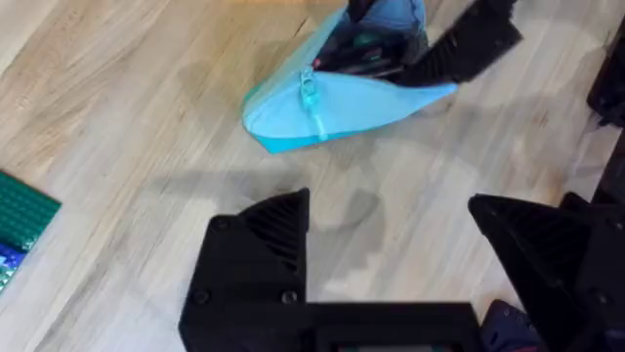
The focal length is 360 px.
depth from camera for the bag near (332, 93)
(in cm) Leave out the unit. 34.7
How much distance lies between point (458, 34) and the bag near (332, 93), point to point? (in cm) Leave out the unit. 12.6
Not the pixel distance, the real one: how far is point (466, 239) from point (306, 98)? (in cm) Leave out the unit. 27.4
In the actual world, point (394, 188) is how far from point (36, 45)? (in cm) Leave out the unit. 42.6
